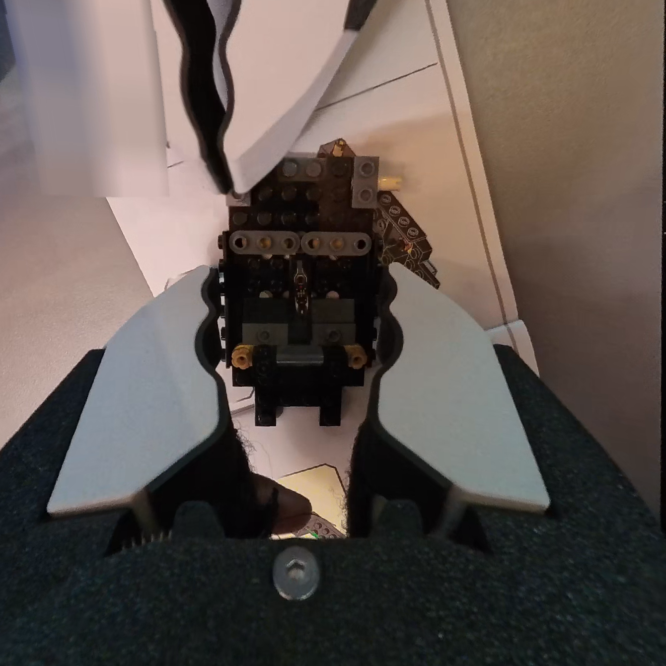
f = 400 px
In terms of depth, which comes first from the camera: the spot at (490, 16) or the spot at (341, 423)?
The spot at (490, 16).

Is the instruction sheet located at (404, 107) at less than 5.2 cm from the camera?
No.

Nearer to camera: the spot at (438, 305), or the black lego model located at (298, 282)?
The spot at (438, 305).

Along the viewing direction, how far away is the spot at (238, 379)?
14.3 cm.

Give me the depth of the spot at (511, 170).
14.2 cm.

